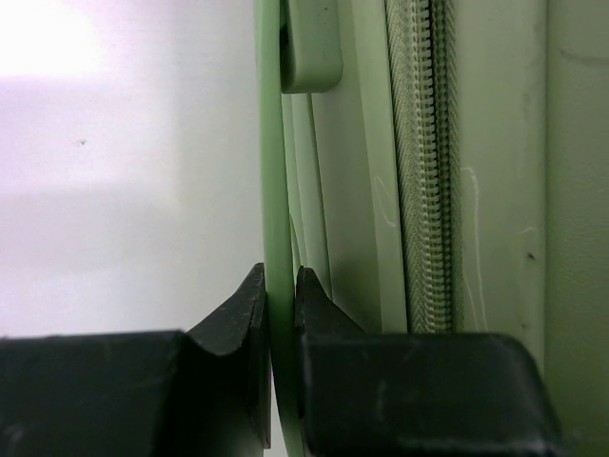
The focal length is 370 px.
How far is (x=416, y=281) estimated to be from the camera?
0.11 m

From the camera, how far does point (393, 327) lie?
0.402 feet

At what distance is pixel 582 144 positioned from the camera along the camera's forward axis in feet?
0.20

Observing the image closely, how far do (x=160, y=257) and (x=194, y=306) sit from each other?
0.03 m

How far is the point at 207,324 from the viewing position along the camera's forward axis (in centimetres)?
8.7

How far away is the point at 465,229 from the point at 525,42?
0.04 m

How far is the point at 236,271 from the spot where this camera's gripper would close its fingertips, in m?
0.07

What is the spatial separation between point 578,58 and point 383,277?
3.09 inches

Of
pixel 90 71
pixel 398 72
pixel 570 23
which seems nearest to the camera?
pixel 570 23

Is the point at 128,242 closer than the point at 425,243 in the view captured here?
No

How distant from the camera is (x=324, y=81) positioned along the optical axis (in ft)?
0.41

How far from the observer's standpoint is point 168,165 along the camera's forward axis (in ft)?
0.63

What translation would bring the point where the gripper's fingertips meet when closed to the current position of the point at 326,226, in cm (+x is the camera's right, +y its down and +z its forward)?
(1.5, -2.0, 1.1)

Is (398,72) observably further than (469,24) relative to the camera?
Yes

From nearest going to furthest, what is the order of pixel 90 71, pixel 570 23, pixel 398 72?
pixel 570 23
pixel 398 72
pixel 90 71

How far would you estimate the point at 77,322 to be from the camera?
19.1 cm

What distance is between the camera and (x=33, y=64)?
0.17 metres

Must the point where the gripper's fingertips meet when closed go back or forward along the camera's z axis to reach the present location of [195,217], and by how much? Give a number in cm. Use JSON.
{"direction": "forward", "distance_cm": 4.8}

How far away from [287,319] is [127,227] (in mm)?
125

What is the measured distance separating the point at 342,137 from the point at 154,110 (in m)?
0.11

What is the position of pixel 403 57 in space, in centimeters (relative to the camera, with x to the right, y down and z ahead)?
(2.5, -4.4, 9.6)

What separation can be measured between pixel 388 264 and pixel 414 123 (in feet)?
0.14

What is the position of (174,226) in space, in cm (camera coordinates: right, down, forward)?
(-7.0, -0.1, 19.5)

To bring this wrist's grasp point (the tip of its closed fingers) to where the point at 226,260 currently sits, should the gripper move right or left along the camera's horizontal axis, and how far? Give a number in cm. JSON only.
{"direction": "left", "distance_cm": 3.7}

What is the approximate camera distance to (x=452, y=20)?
77 mm

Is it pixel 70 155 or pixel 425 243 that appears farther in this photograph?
pixel 70 155

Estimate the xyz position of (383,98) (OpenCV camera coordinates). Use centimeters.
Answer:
(2.1, -3.6, 10.2)
